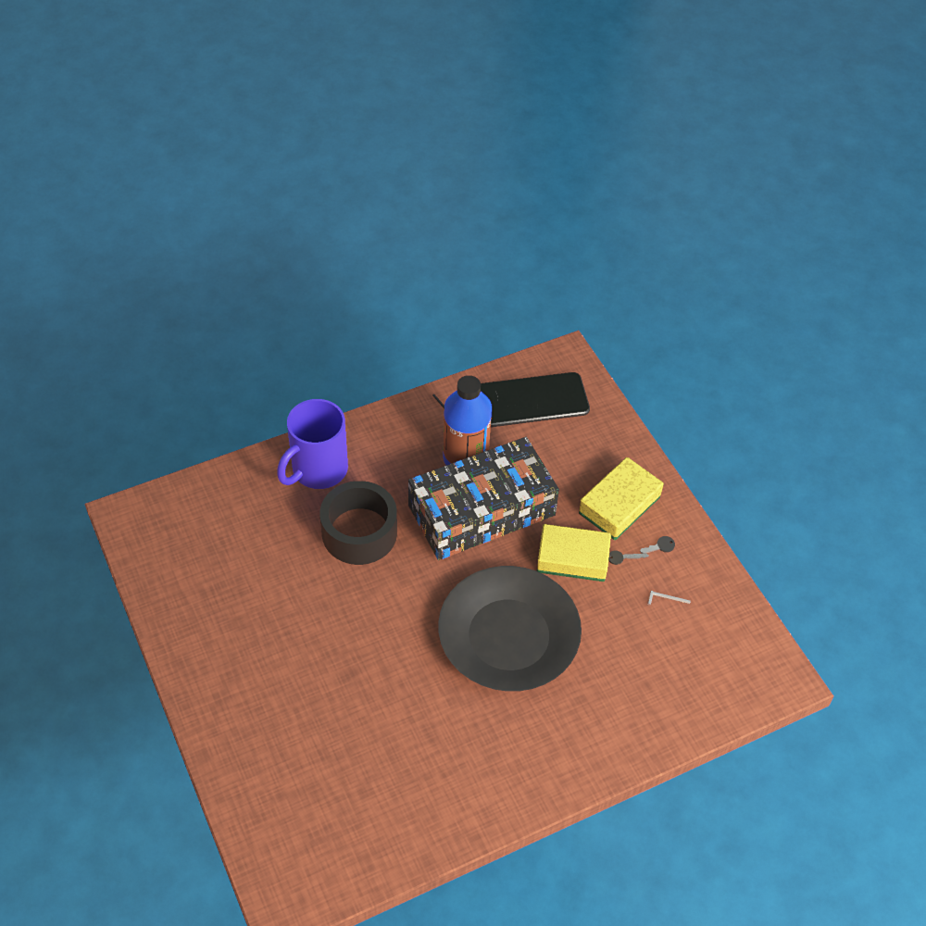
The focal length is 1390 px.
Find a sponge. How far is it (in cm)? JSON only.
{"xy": [620, 498], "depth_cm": 180.7}
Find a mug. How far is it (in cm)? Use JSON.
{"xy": [315, 457], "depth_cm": 178.9}
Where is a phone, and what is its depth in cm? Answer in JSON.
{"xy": [536, 398], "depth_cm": 193.5}
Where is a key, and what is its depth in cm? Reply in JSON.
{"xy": [619, 556], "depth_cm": 179.0}
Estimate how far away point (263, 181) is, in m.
3.26
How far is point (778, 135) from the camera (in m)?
3.40
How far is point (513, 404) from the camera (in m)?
1.93
